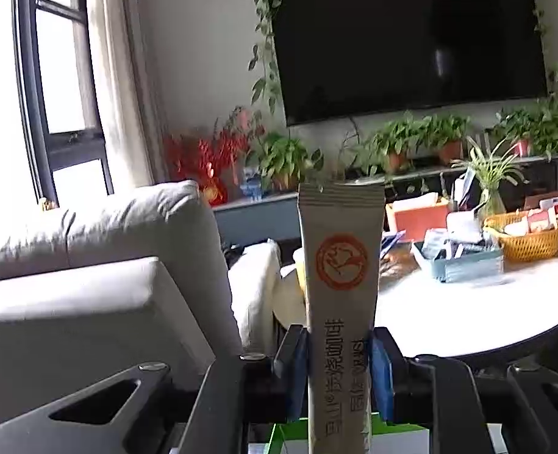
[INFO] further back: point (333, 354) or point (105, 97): Point (105, 97)
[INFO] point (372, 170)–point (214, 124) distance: 0.93 m
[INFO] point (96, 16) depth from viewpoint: 2.06 m
